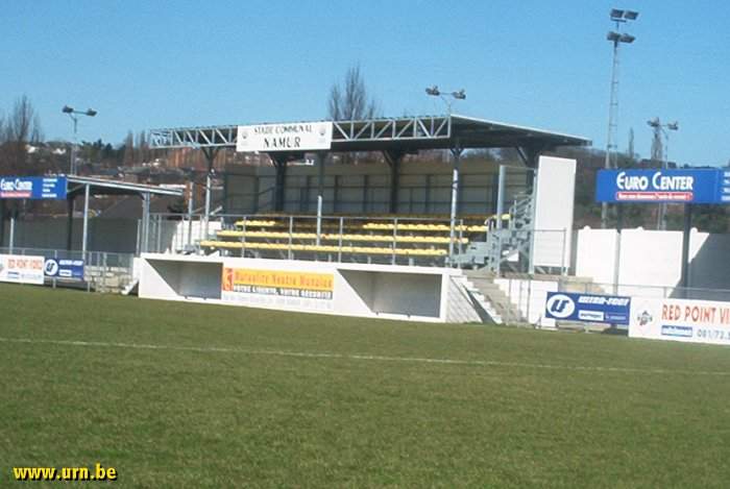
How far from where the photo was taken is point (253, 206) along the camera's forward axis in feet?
179

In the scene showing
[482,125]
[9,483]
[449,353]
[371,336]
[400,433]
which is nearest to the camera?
[9,483]

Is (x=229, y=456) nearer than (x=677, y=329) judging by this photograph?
Yes

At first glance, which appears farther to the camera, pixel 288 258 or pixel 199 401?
pixel 288 258

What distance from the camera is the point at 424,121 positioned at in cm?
4078

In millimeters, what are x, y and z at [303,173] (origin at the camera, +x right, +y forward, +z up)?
(-2967, 53531, 3449)

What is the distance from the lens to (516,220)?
42.2 meters

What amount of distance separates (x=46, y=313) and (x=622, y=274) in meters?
22.1

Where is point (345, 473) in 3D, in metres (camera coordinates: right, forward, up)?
(-0.17, 9.45, -1.97)

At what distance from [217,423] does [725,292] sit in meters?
26.8

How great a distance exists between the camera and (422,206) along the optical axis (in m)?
49.2

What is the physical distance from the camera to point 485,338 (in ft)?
95.1

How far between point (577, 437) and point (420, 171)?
37.2 m

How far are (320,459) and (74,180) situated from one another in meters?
46.1

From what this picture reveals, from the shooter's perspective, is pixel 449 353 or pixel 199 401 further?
pixel 449 353

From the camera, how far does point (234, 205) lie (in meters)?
55.1

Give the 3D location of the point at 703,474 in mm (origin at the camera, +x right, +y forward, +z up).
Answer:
(3265, 10617, -2223)

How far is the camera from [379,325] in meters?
32.7

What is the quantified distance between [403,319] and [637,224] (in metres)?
35.8

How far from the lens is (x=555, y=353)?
80.6 feet

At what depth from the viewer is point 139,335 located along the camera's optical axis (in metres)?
21.7

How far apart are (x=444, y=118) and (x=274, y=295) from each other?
997 cm

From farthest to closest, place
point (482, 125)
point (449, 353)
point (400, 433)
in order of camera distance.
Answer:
point (482, 125) > point (449, 353) > point (400, 433)
